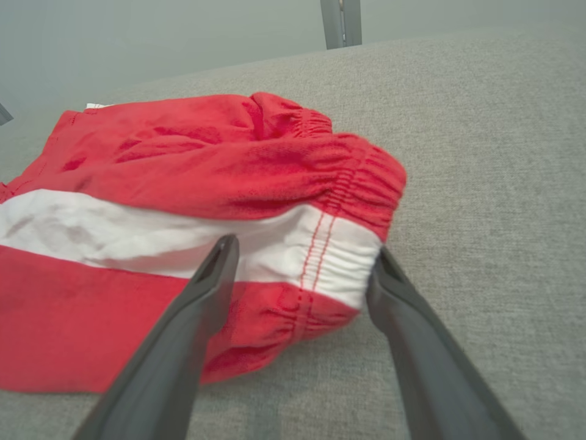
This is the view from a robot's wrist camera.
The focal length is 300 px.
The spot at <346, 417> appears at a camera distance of 4.2 in.
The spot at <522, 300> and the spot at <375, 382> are 2.6 in apart.
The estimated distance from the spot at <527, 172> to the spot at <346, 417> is 5.7 in.
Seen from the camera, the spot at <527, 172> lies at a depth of 6.0 in.
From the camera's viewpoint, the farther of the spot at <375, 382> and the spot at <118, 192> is the spot at <118, 192>.
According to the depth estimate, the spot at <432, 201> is 6.0 in from the camera.
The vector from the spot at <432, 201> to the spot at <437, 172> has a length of 0.9 in.
